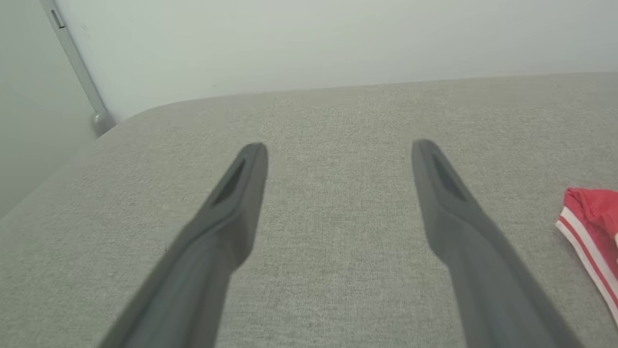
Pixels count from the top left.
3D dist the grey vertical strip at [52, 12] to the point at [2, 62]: 6 inches
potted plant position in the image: can't see any potted plant
